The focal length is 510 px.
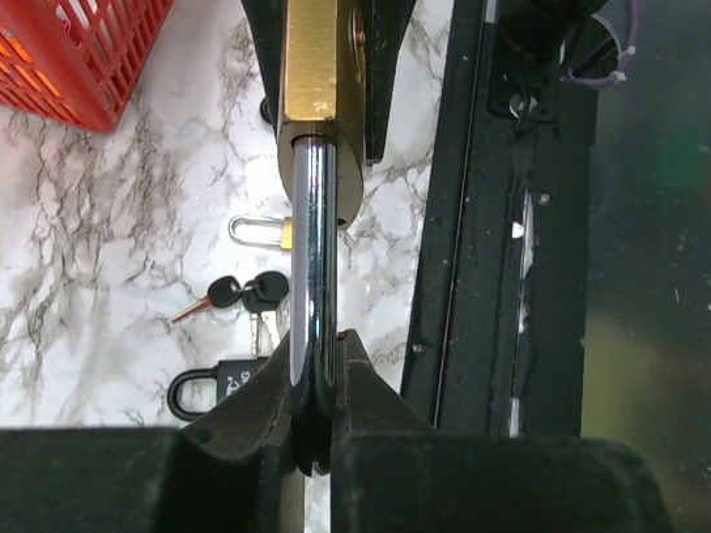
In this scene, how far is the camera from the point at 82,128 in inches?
17.73

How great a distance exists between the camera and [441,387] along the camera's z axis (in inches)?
17.41

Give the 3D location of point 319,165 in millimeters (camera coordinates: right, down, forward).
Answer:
(-6, -17, 88)

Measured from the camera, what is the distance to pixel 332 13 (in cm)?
8.7

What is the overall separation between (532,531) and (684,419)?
526mm

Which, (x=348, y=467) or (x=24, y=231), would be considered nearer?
(x=348, y=467)

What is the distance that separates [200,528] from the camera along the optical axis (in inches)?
1.58

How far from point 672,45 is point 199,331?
1.911 ft

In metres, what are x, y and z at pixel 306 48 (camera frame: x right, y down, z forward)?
(-0.008, -0.036, 0.085)

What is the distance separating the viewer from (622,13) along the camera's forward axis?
1.878 feet

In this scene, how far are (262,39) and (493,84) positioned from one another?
453 millimetres

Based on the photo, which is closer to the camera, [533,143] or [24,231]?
[24,231]

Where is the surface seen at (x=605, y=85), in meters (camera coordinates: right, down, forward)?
(0.262, -0.190, 0.541)

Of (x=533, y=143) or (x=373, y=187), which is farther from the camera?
(x=533, y=143)

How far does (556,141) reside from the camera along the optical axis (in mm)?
516

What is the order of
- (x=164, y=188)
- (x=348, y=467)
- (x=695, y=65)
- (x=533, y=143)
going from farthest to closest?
(x=695, y=65) → (x=533, y=143) → (x=164, y=188) → (x=348, y=467)

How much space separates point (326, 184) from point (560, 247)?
0.45 m

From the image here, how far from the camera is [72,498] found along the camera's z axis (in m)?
0.03

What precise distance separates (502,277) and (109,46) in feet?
1.25

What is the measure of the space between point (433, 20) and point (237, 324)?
0.37m

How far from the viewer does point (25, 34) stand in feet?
0.99

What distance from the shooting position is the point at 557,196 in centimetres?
50.0

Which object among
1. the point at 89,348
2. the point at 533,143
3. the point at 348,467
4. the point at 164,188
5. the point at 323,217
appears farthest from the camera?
the point at 533,143
